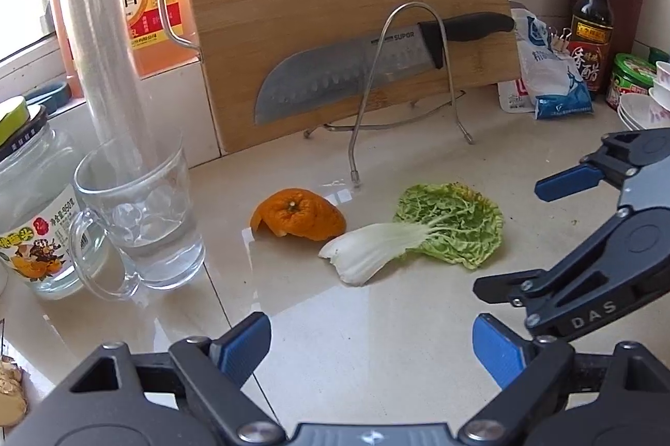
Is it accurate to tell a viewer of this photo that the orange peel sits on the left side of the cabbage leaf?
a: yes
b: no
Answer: a
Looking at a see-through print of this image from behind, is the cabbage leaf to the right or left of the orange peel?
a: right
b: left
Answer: b
